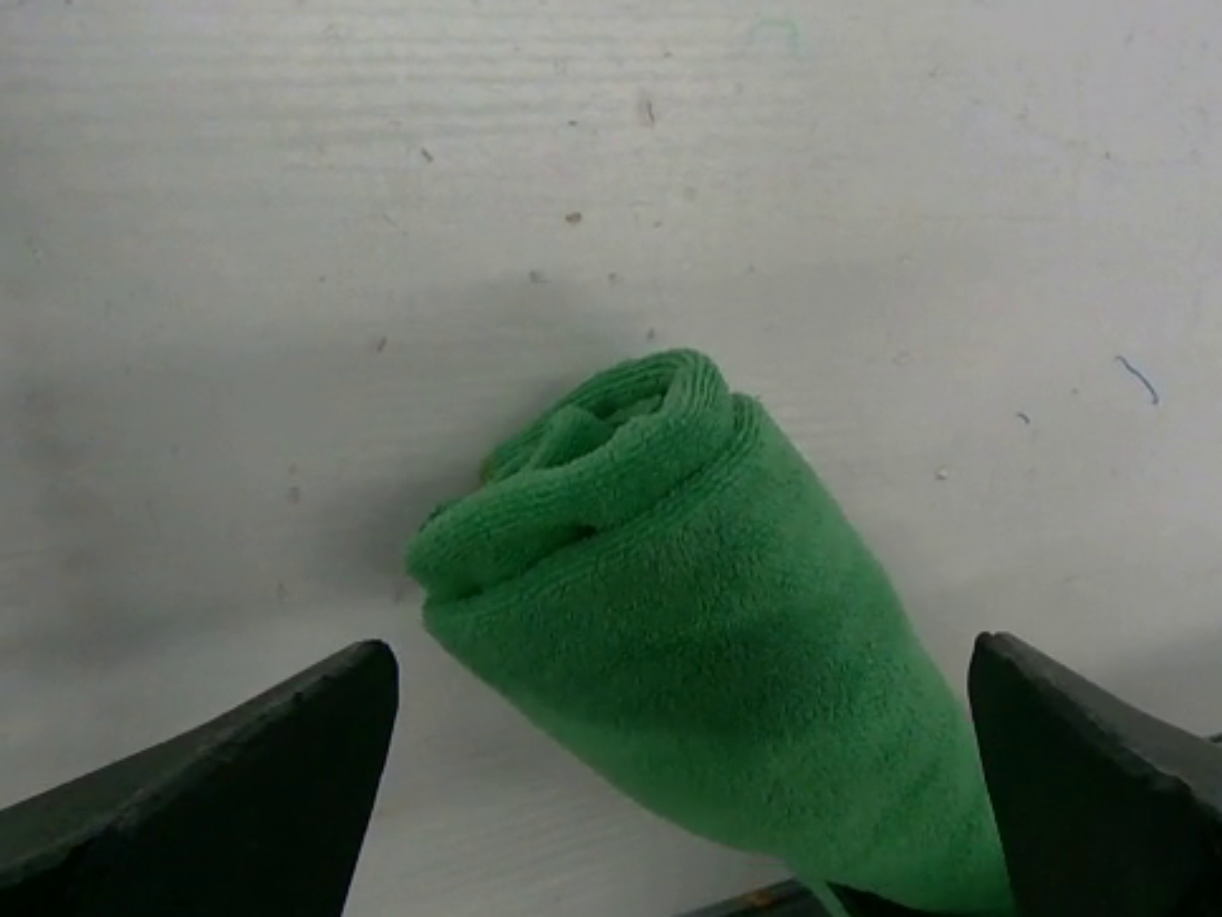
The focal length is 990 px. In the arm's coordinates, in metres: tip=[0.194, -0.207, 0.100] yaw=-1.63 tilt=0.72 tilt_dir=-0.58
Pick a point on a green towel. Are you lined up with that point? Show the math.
Green towel: at (652, 574)
Spot straight below the gripper: (637, 603)
Gap right in the picture ≈ 0.002 m
Gap up in the picture ≈ 0.005 m
Picture right, in the arm's axes = (cos(yaw), sin(yaw)) = (cos(-1.63), sin(-1.63)) = (-0.059, -0.998)
Picture up, in the arm's axes = (-sin(yaw), cos(yaw)) = (0.998, -0.059)
Move = gap right · picture right + gap up · picture up = 0.002 · (-0.059, -0.998) + 0.005 · (0.998, -0.059) = (0.005, -0.002) m
Goal = tip + move = (0.194, -0.207) + (0.005, -0.002) = (0.199, -0.209) m
Length of the move = √(0.005² + (-0.002)²) = 0.005 m
Lined up (within 0.02 m)? 0.005 < 0.02, so yes
